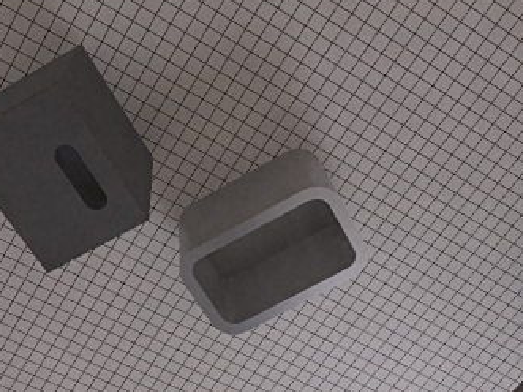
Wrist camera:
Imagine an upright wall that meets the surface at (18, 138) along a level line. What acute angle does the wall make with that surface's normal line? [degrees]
~0°
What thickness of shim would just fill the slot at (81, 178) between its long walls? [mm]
~10 millimeters
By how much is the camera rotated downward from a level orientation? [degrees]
~65°
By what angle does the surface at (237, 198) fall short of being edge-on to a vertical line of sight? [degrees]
~0°
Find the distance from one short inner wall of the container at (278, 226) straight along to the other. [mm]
~74 millimeters
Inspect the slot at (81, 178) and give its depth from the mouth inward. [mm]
~10 millimeters
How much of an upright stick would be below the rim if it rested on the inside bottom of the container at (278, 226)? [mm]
~46 millimeters
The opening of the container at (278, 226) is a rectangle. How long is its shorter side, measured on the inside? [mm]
~43 millimeters
